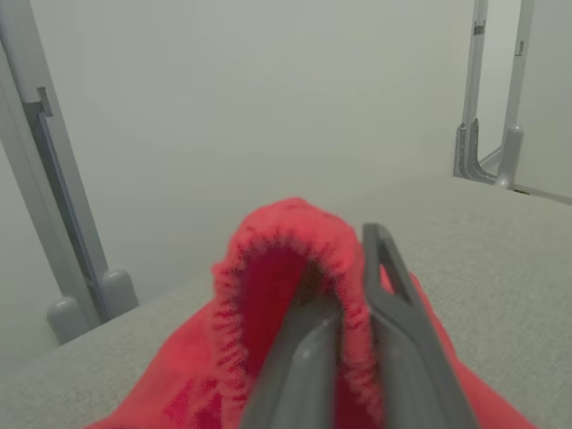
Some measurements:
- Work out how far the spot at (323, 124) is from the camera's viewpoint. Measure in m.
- 0.856 metres
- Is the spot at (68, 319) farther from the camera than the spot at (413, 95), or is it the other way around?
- the spot at (413, 95)
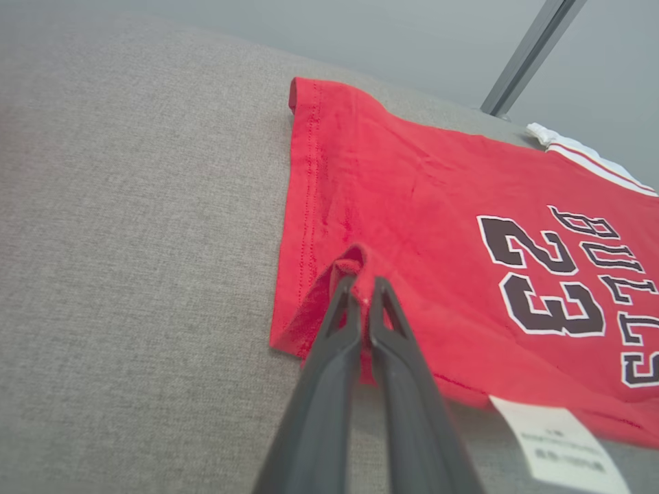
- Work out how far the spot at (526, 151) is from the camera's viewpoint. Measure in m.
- 0.320 metres
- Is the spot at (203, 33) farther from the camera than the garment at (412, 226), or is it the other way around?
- the spot at (203, 33)
